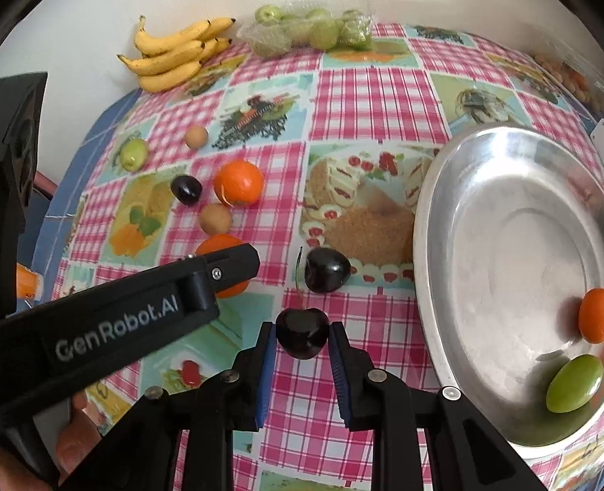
Prompt: How far is it from the dark cherry at (302, 333) over to the silver metal plate at (503, 238), in m? Number only.
Response: 0.148

Prompt: Camera-to-dark cherry at (302, 333) range, in m? Number only.
Response: 0.109

Prompt: Not the pixel distance, the real one: how far is point (162, 210) from point (283, 67), in m? Number only.
Response: 0.223

Prompt: In terms of distance from the camera, does the silver metal plate at (503, 238) exceed point (113, 134)? Reply YES or NO.
Response: NO

Prompt: For point (471, 376) and point (283, 67), which is farther from the camera?
Response: point (283, 67)

Prompt: Camera distance of point (310, 362), in m? Number only.
Response: 0.136

